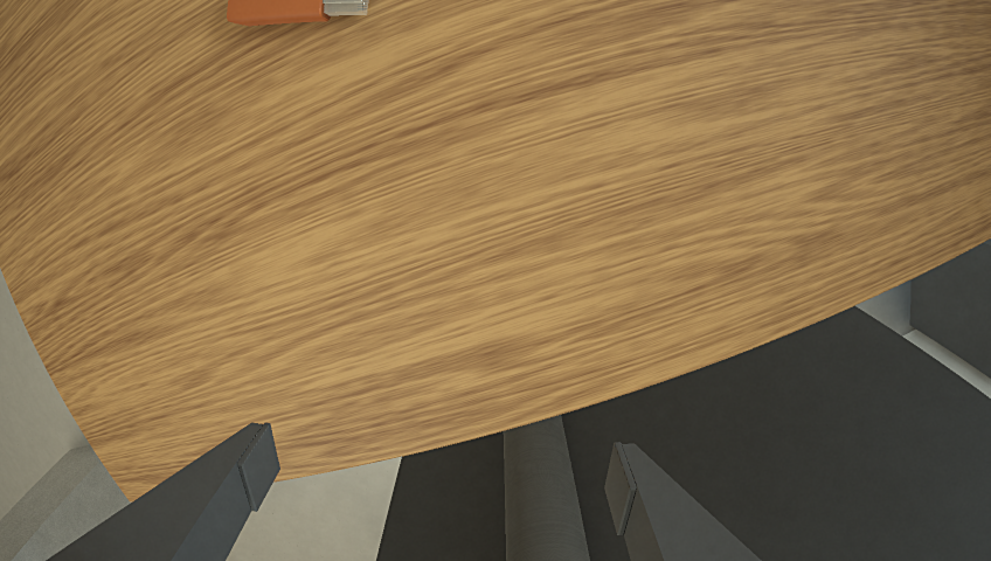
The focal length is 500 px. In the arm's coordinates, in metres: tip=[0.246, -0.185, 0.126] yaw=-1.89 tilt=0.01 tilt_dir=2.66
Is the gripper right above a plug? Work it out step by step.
Plug: pixel (291, 11)
Where the gripper would land: (462, 309)
Offset right in the image ≈ -0.065 m
Offset up in the image ≈ 0.116 m
Image right, in the arm's axes = (cos(yaw), sin(yaw)) = (cos(-1.89), sin(-1.89)) = (-0.314, -0.949)
Image up, in the arm's axes = (-sin(yaw), cos(yaw)) = (0.949, -0.314)
Move = offset right × image right + offset up × image up = -0.065 × (-0.314, -0.949) + 0.116 × (0.949, -0.314) = (0.130, 0.025) m
Target = tip + move = (0.246, -0.185) + (0.130, 0.025) = (0.376, -0.160) m
Distance to move = √(0.130² + 0.025²) = 0.132 m
Lined up (within 0.02 m)? 0.132 ≥ 0.02, so no
